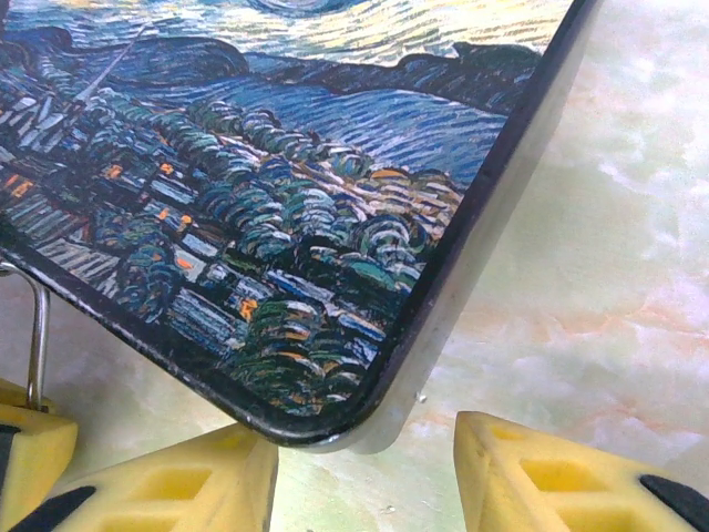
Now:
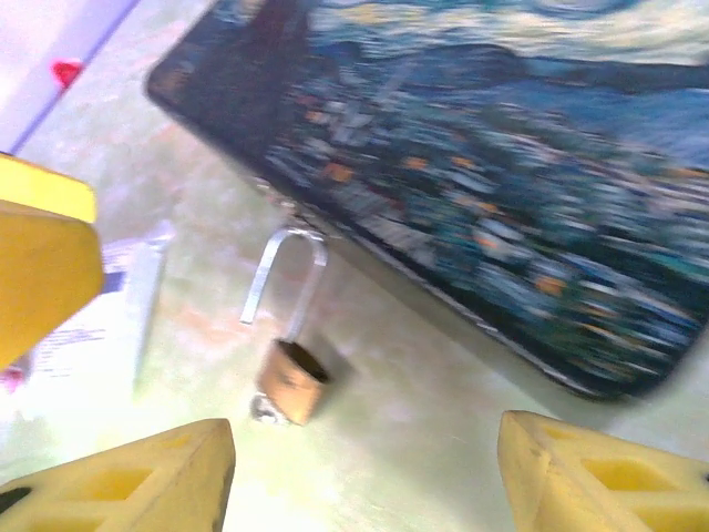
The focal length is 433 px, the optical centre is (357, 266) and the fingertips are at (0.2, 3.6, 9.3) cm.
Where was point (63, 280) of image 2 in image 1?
out of view
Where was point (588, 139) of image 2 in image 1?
[296, 139]
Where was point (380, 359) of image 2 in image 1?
[107, 379]
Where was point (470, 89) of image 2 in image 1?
[182, 85]
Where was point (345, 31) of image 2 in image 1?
[50, 15]
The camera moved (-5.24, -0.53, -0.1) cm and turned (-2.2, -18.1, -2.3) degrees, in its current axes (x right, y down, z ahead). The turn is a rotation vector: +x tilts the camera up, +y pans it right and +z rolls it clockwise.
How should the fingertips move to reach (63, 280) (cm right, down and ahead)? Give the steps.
Same point in image 1: out of view, so can't triangulate
Depth by eye ~ 7.7 cm
Right of the camera = (x - centre x) * depth / focal length = (63 - 357) * 7.7 / 433 = -5.2 cm
Down from the camera = (y - centre y) * depth / focal length = (280 - 266) * 7.7 / 433 = 0.2 cm
From the fingertips = (right, down, depth) - fingertips = (-5.2, 0.2, 7.7) - (0.2, 3.6, 9.3) = (-5.4, -3.4, -1.6) cm
Between the fingers? no
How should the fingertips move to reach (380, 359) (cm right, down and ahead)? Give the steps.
Same point in image 1: (107, 379)
Lens distortion: small
Without the rotation = (107, 379) rotated by (2.2, 18.1, 2.3) degrees = (264, 343)
Parallax in x = 264 - 380 = -116 px
Pixels from centre = 264 - 357 = -93 px
Depth = (focal length * move right - pixels from centre * move ahead) / parallax = (433 * (-5.24) - (-93) * (-0.1)) / (-116) = (-2268.92 - 9.3) / (-116) = -2278.22 / (-116) = 19.6 cm
Right of the camera = (x - centre x) * depth / focal length = (380 - 357) * 19.6 / 433 = 1.0 cm
Down from the camera = (y - centre y) * depth / focal length = (359 - 266) * 19.6 / 433 = 4.2 cm
From the fingertips = (right, down, depth) - fingertips = (1.0, 4.2, 19.6) - (0.2, 3.6, 9.3) = (0.8, 0.6, 10.3) cm
Between the fingers? no
